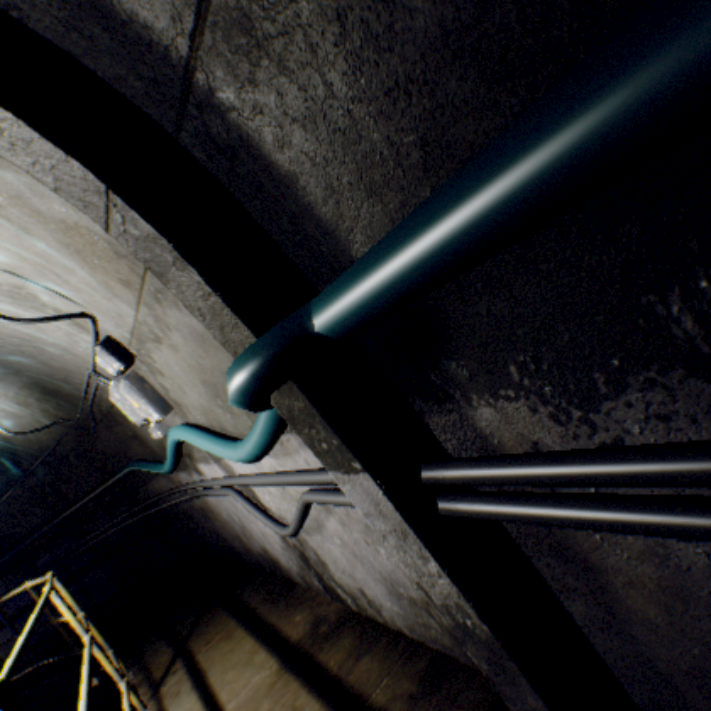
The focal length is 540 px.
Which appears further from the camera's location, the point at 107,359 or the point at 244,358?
the point at 107,359

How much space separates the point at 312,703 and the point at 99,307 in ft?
8.15

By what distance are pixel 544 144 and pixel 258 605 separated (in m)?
5.07

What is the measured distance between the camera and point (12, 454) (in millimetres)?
7906

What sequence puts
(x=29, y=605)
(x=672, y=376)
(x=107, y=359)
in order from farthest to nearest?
(x=29, y=605) → (x=107, y=359) → (x=672, y=376)

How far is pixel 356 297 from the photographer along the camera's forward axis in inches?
40.3

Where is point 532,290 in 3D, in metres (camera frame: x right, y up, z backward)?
(0.31, 0.12, -0.92)

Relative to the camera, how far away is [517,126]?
24.1 inches

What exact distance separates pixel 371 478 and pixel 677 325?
0.85 meters

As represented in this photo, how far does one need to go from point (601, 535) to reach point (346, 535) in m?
1.75

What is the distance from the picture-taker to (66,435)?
720 centimetres

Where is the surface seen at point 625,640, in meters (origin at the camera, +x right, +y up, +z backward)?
(0.70, -0.73, -1.42)

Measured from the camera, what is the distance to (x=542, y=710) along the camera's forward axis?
1.51m

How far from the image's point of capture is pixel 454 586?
1.44 metres

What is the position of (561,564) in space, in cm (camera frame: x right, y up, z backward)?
(54, -54, -143)

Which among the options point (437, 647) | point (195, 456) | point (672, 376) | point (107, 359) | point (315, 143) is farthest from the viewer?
point (195, 456)

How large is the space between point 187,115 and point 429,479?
1.08 m

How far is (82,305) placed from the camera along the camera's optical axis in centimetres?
324

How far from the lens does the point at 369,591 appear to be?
122 inches

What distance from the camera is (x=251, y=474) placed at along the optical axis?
3289 mm

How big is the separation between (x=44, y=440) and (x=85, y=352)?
378cm

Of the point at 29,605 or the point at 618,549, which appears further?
the point at 29,605

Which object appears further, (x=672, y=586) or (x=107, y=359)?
(x=107, y=359)
